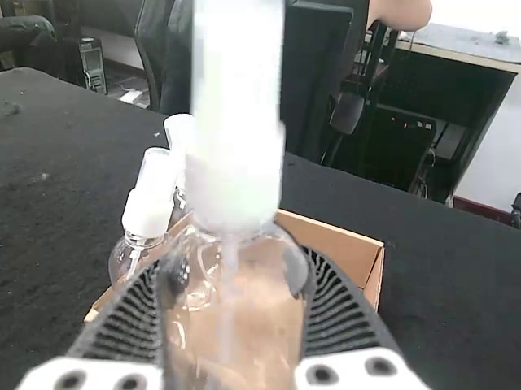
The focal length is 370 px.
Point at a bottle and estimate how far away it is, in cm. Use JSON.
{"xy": [149, 207], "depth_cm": 19.0}
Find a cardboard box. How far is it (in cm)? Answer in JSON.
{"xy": [356, 253], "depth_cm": 29.4}
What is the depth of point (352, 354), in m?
0.080
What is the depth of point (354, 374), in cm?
7.5
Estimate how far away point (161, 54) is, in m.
0.708
